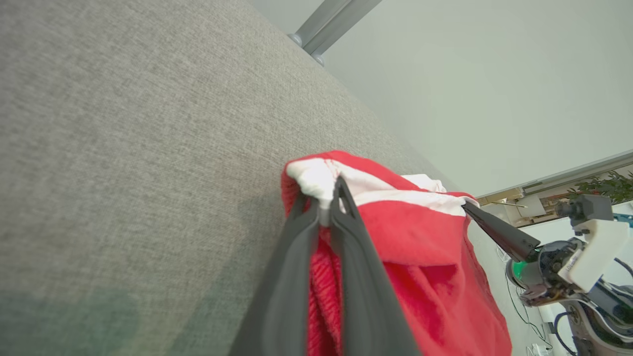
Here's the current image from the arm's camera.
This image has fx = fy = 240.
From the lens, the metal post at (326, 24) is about four hundred ninety-two millimetres away.
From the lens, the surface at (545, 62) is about five hundred thirty-nine millimetres away.
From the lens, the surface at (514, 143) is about seven hundred seventy-six millimetres away.
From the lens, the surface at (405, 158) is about three hundred eleven millimetres away.
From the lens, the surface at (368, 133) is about two hundred sixty millimetres away.
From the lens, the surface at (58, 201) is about seventy-two millimetres away.
